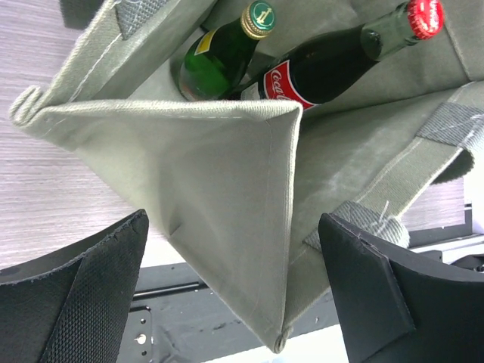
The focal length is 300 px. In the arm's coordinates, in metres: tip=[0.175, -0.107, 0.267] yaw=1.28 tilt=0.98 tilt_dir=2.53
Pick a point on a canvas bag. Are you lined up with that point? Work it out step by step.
Canvas bag: pixel (236, 179)
Spot straight below the gripper: (156, 204)
Gap right in the image ≈ 0.011 m
Gap up in the image ≈ 0.021 m
Image right, in the arm's axes = (cos(yaw), sin(yaw)) = (cos(1.28), sin(1.28)) = (0.287, 0.958)
Image up, in the arm's axes = (-sin(yaw), cos(yaw)) = (-0.958, 0.287)
Move = gap right × image right + gap up × image up = 0.011 × (0.287, 0.958) + 0.021 × (-0.958, 0.287) = (-0.017, 0.017) m
New position = tip + move = (0.175, -0.107) + (-0.017, 0.017) = (0.158, -0.090) m
Length of the move = √((-0.017)² + 0.017²) = 0.024 m
Lined up (within 0.02 m)? 0.024 ≥ 0.02, so no
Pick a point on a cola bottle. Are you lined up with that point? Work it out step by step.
Cola bottle: pixel (310, 76)
Spot straight below the gripper: (156, 204)
Gap right in the image ≈ 0.101 m
Gap up in the image ≈ 0.114 m
Image right, in the arm's axes = (cos(yaw), sin(yaw)) = (cos(1.28), sin(1.28)) = (0.287, 0.958)
Image up, in the arm's axes = (-sin(yaw), cos(yaw)) = (-0.958, 0.287)
Move = gap right × image right + gap up × image up = 0.101 × (0.287, 0.958) + 0.114 × (-0.958, 0.287) = (-0.080, 0.129) m
New position = tip + move = (0.175, -0.107) + (-0.080, 0.129) = (0.095, 0.022) m
Length of the move = √((-0.080)² + 0.129²) = 0.152 m
Lined up (within 0.02 m)? 0.152 ≥ 0.02, so no
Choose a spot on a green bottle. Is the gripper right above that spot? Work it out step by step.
Green bottle: pixel (217, 60)
Spot straight below the gripper: (156, 204)
Gap right in the image ≈ 0.042 m
Gap up in the image ≈ 0.146 m
Image right, in the arm's axes = (cos(yaw), sin(yaw)) = (cos(1.28), sin(1.28)) = (0.287, 0.958)
Image up, in the arm's axes = (-sin(yaw), cos(yaw)) = (-0.958, 0.287)
Move = gap right × image right + gap up × image up = 0.042 × (0.287, 0.958) + 0.146 × (-0.958, 0.287) = (-0.128, 0.082) m
New position = tip + move = (0.175, -0.107) + (-0.128, 0.082) = (0.047, -0.025) m
Length of the move = √((-0.128)² + 0.082²) = 0.152 m
Lined up (within 0.02 m)? 0.152 ≥ 0.02, so no
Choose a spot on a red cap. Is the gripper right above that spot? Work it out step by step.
Red cap: pixel (426, 13)
Spot straight below the gripper: (156, 204)
Gap right in the image ≈ 0.115 m
Gap up in the image ≈ 0.122 m
Image right, in the arm's axes = (cos(yaw), sin(yaw)) = (cos(1.28), sin(1.28)) = (0.287, 0.958)
Image up, in the arm's axes = (-sin(yaw), cos(yaw)) = (-0.958, 0.287)
Move = gap right × image right + gap up × image up = 0.115 × (0.287, 0.958) + 0.122 × (-0.958, 0.287) = (-0.084, 0.145) m
New position = tip + move = (0.175, -0.107) + (-0.084, 0.145) = (0.091, 0.038) m
Length of the move = √((-0.084)² + 0.145²) = 0.168 m
Lined up (within 0.02 m)? 0.168 ≥ 0.02, so no
